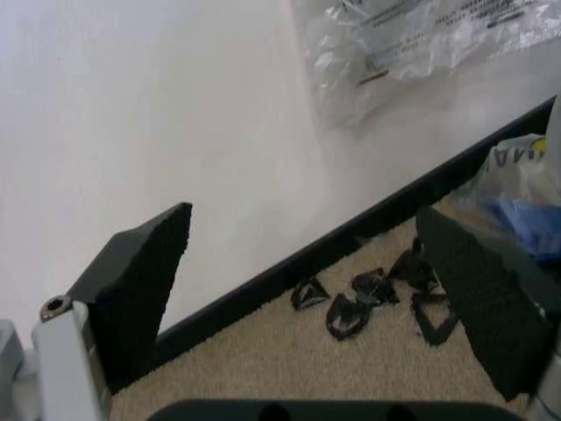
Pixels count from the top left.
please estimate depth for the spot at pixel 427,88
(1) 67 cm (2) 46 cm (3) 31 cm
(2)
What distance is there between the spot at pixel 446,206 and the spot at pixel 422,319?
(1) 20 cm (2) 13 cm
(1)
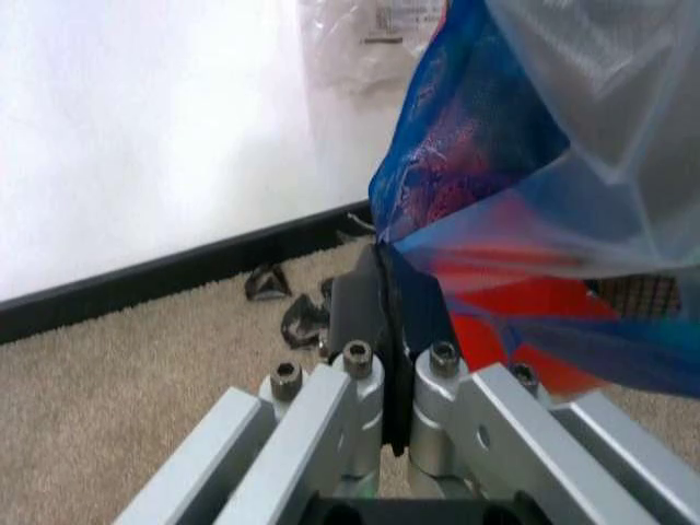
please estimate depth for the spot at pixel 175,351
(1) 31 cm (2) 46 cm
(2)
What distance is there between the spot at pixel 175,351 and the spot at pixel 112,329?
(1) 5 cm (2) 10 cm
(2)
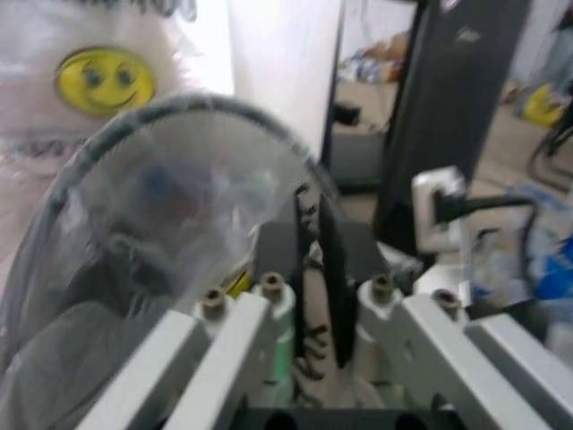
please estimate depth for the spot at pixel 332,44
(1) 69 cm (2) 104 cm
(1)
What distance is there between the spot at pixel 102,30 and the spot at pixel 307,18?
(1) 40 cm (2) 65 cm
(1)
